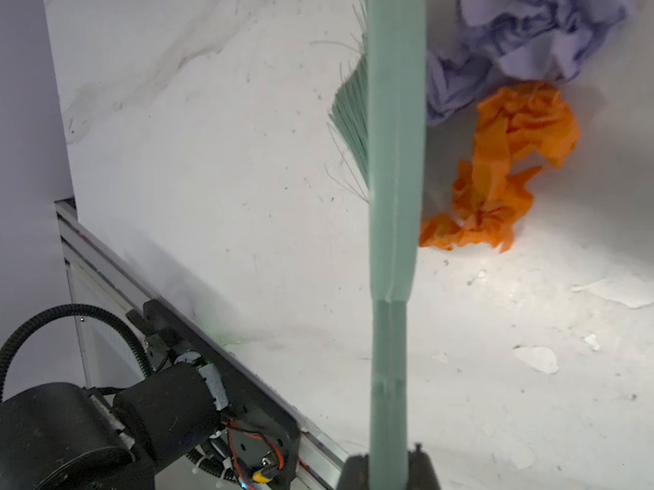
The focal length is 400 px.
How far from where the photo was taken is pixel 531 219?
0.141 m

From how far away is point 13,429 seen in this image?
25.1 cm

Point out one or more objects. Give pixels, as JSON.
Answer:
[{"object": "brush", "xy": [392, 149]}]

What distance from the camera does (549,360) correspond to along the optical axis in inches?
5.82

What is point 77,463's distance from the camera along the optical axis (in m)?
0.239

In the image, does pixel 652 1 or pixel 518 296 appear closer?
pixel 652 1

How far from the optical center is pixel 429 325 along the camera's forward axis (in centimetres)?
18.4

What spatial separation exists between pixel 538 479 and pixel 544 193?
0.392 ft

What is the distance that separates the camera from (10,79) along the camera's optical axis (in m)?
0.450

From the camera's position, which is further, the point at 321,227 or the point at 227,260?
the point at 227,260

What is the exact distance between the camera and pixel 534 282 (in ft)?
0.476

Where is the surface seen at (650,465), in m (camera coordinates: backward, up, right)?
(-0.130, -0.077, 0.120)

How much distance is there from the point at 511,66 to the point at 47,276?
23.74 inches

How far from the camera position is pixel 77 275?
20.92 inches

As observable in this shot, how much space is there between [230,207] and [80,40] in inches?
8.44

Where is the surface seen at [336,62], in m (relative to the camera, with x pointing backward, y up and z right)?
(-0.186, 0.079, 0.006)

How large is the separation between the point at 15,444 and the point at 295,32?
258mm

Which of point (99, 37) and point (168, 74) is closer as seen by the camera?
point (168, 74)
